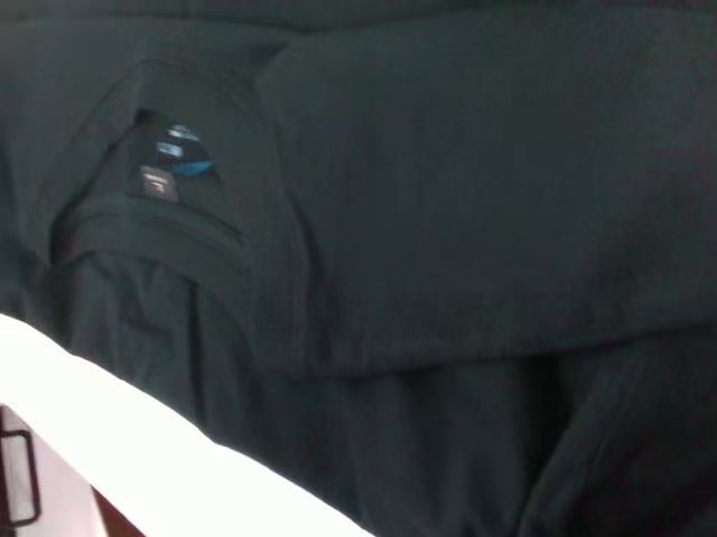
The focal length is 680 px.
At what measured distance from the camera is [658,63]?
195 millimetres

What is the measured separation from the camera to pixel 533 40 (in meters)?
0.213

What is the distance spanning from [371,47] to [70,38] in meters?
0.208

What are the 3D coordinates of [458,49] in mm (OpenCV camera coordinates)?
(31, -74, 227)

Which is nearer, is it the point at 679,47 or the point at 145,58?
the point at 679,47

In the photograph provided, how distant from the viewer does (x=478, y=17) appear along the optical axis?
222 mm

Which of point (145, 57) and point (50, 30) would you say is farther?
point (50, 30)

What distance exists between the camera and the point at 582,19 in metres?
0.206

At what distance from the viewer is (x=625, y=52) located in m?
0.199

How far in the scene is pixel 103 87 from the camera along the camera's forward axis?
352 mm

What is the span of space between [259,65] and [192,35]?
0.046 meters

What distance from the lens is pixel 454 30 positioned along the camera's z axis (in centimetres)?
22.8

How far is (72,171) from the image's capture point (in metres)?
0.369

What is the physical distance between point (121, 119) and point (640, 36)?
0.247 m

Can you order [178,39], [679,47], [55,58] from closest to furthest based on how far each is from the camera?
[679,47], [178,39], [55,58]

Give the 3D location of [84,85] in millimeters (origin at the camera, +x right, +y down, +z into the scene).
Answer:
(-149, -98, 363)

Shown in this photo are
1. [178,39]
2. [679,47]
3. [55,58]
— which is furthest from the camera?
[55,58]

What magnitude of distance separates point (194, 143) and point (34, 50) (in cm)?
14.9

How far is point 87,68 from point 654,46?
0.285m

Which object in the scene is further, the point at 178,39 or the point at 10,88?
the point at 10,88

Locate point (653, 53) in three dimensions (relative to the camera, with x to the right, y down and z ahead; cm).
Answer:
(8.2, -6.2, 19.6)

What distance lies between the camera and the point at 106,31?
1.150 ft

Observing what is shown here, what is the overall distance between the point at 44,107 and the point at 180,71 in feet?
0.385
